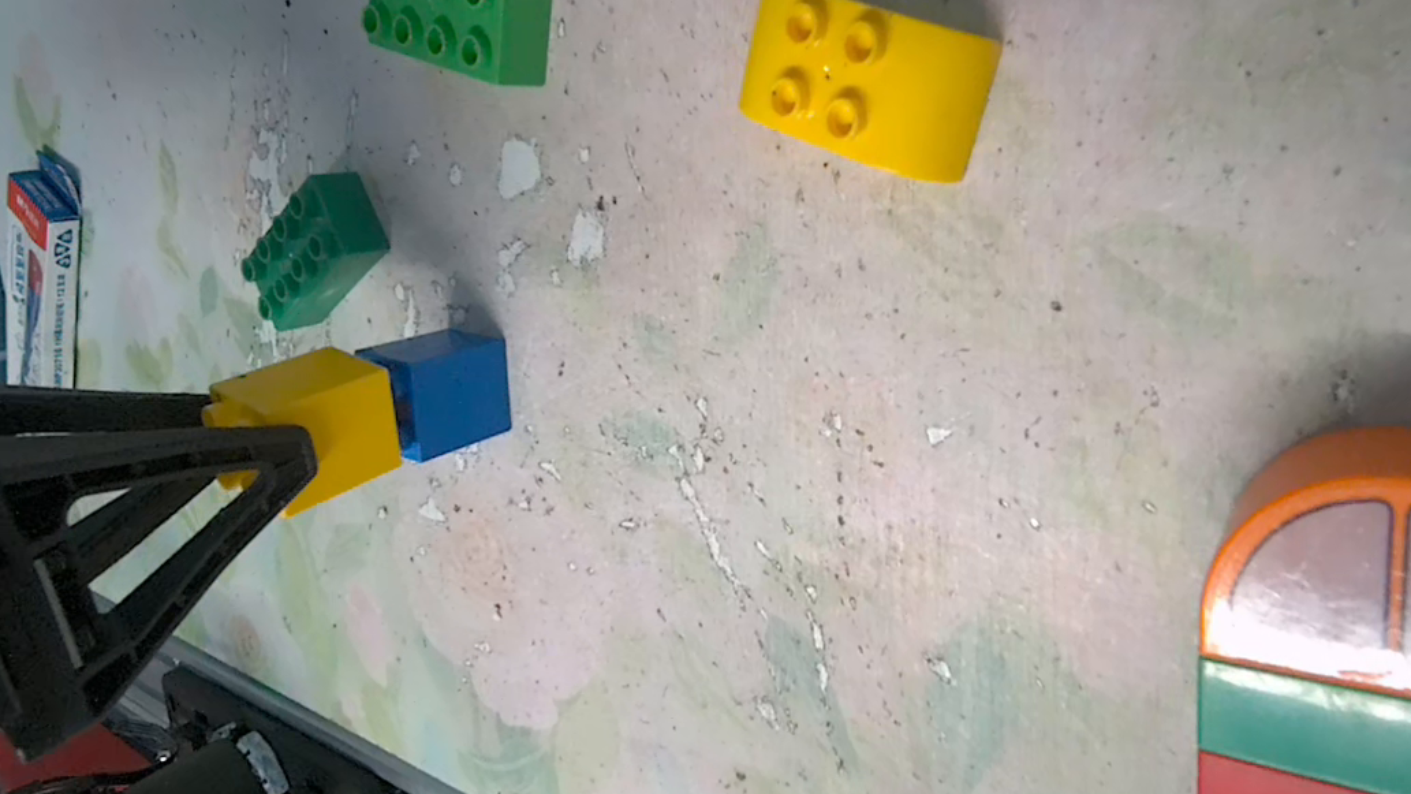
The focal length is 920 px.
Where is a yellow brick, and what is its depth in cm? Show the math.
Position in the image: (868, 81)
Endpoints: (750, 51), (982, 117)
Size in the image = sqrt((982 - 750)**2 + (117 - 51)**2) = 241 px
True size ~ 5.8 cm
Depth = focal length * true size / size in the image = 920 * 5.8 / 241 = 22.1 cm
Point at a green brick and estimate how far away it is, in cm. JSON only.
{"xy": [458, 12], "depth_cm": 28.2}
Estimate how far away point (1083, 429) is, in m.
0.219
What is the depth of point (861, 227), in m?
0.241
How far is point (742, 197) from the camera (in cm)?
26.0
